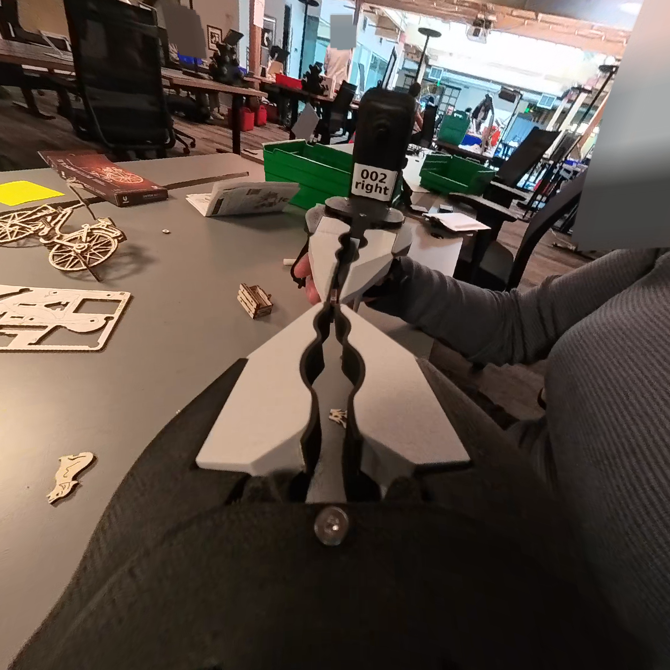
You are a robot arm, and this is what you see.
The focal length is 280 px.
Weighing the grey table seen at (181, 362) against the wooden bicycle model seen at (83, 246) for camera distance, the nearer is the grey table.
The cut-out wooden sheet seen at (54, 319) sits 27.0 cm from the camera.
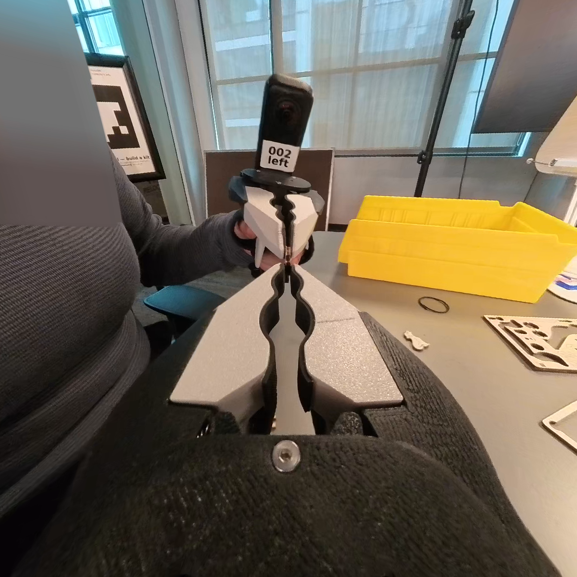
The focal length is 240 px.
Weighing the yellow bin seen at (453, 249) against pixel (381, 37) for camera distance, the nearer is the yellow bin seen at (453, 249).
Pixel (440, 170) sits 234.2 cm from the camera.
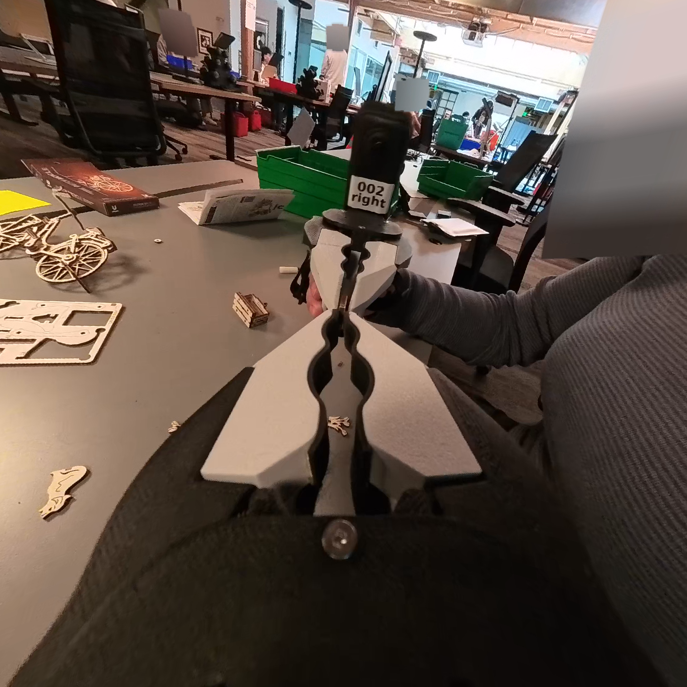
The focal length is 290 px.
Weighing pixel (558, 50) against the grey table seen at (156, 371) for camera distance, the nearer is the grey table seen at (156, 371).
Pixel (673, 466) sits 15.2 cm from the camera.
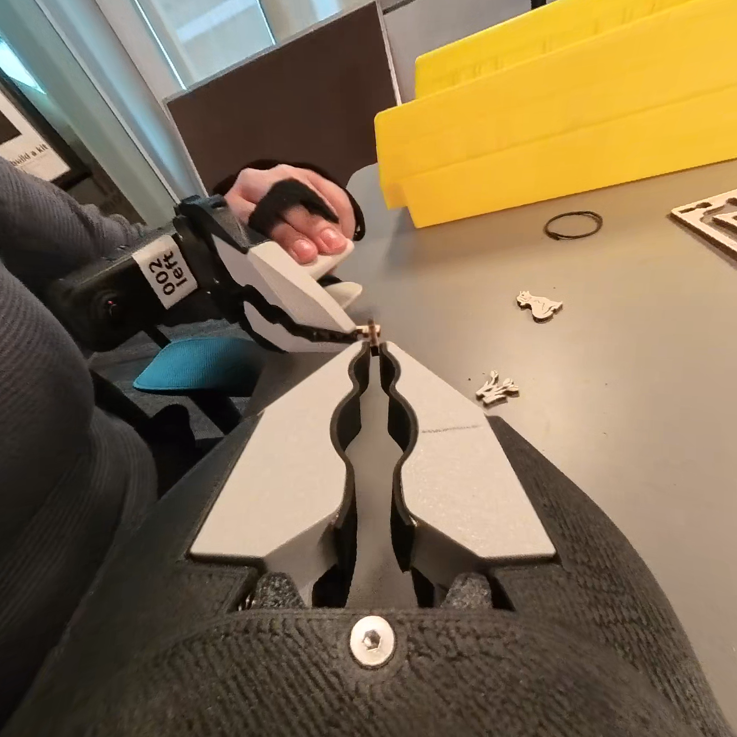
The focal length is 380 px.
Weighing the grey table seen at (632, 441) against pixel (519, 480) for camera distance, the nearer is pixel (519, 480).
Pixel (288, 201) sits 19.9 cm from the camera.
